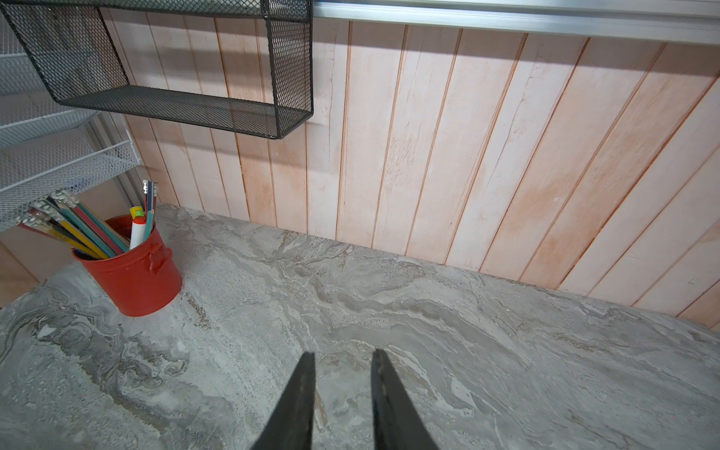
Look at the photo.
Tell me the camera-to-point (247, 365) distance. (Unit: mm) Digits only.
345
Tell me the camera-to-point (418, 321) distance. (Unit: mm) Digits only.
408
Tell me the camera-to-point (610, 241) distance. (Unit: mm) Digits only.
412
